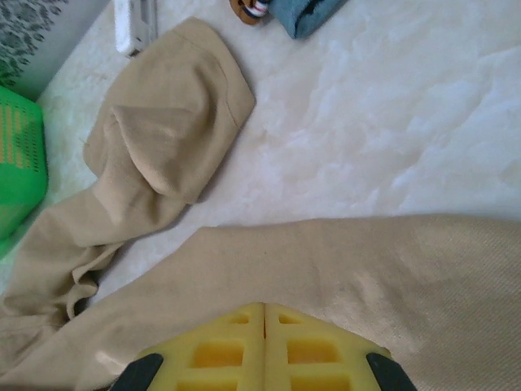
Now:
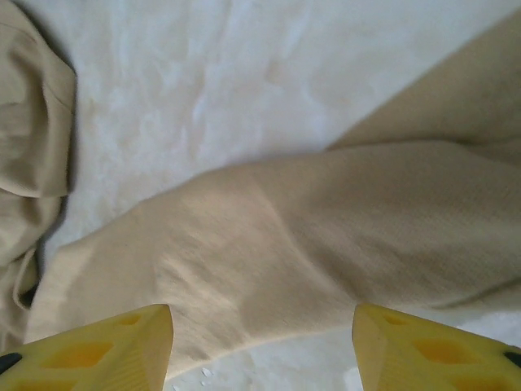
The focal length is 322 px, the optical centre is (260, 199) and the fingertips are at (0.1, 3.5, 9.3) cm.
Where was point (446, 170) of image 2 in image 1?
out of view
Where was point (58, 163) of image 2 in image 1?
[206, 174]
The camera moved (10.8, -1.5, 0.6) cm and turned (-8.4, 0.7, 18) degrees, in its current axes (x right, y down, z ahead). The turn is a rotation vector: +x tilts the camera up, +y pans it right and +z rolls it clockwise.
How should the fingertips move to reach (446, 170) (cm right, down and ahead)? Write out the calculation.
In image 1: out of view, so can't triangulate
Estimated depth ≈ 10.1 cm
Right of the camera = (x - centre x) · depth / focal length = (446 - 260) · 10.1 / 322 = 5.8 cm
Down from the camera = (y - centre y) · depth / focal length = (170 - 199) · 10.1 / 322 = -0.9 cm
Offset = (right, down, depth) - fingertips = (5.8, -0.9, 10.1) - (0.1, 3.5, 9.3) = (5.7, -4.4, 0.8) cm
Between the fingers? no
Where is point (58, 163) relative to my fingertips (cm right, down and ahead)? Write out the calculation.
In image 1: (206, 174)
Lens distortion: small
With the camera's turn undone = (206, 174) rotated by (8.4, -0.7, -18) degrees = (188, 145)
Disparity in x = 188 - 58 = 130 px
Pixels from centre = 188 - 260 = -72 px
Depth = (focal length · move right - pixels from centre · move ahead) / disparity = (322 · 10.8 - (-72) · 0.6) / 130 = (3477.6 - (-43.2)) / 130 = 3520.8 / 130 = 27.1 cm
Right of the camera ≈ -17.3 cm
Down from the camera ≈ -3.0 cm
Offset = (right, down, depth) - fingertips = (-17.3, -3.0, 27.1) - (0.1, 3.5, 9.3) = (-17.4, -6.5, 17.8) cm
Between the fingers? no
